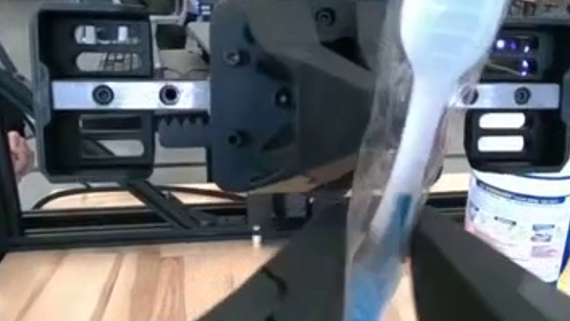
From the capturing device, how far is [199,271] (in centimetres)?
64.3

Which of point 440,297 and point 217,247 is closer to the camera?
point 440,297

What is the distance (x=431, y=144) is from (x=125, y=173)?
0.127 m

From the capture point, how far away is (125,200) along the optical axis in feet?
2.545

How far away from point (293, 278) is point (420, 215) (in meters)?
0.033

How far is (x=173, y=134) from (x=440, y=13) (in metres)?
0.119

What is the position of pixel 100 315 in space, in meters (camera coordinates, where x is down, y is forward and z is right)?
(0.161, 0.570, -0.190)

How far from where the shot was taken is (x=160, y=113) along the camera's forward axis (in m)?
0.178

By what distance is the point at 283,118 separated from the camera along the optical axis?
16.1 cm

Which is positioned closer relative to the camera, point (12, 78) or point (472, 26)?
point (472, 26)

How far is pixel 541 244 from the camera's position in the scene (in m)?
0.477

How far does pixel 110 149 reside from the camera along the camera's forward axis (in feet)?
0.610

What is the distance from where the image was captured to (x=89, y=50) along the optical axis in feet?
0.570

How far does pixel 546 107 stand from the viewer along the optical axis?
0.180m

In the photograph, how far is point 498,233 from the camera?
49.0 cm

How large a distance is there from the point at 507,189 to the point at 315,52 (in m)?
0.391

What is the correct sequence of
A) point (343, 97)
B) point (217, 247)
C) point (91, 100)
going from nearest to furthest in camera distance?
1. point (343, 97)
2. point (91, 100)
3. point (217, 247)

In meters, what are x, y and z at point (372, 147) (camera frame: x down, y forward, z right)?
(-0.002, 0.094, 0.016)

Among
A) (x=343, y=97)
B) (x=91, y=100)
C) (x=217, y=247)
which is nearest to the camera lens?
(x=343, y=97)

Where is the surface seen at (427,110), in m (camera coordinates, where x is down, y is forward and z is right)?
(-0.008, 0.084, 0.023)

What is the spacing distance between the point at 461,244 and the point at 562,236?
1.515ft

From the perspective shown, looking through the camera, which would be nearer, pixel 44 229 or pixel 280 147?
pixel 280 147

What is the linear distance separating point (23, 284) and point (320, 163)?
0.593 metres
